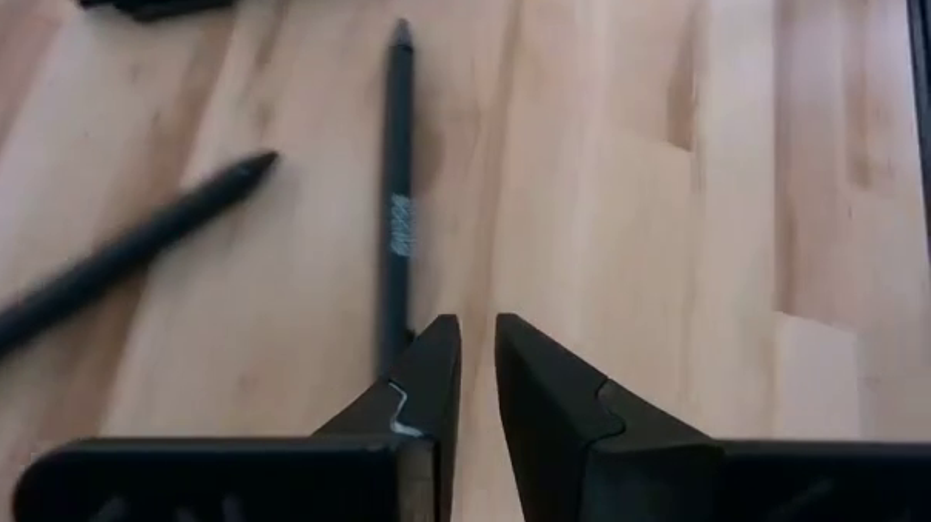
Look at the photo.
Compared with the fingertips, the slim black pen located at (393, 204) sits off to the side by 2.5 centimetres to the left.
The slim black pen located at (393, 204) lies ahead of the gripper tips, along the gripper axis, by 5.1 centimetres.
